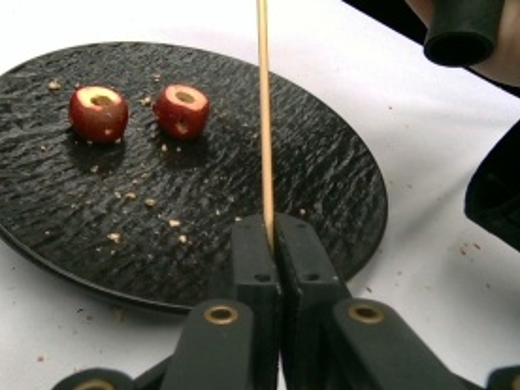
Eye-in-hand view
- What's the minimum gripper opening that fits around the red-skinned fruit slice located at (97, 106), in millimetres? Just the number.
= 28
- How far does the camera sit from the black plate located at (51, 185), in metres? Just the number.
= 0.176
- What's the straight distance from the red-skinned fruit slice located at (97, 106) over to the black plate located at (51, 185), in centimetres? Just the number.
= 4.8
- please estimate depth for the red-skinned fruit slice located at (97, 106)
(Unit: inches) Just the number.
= 7.8
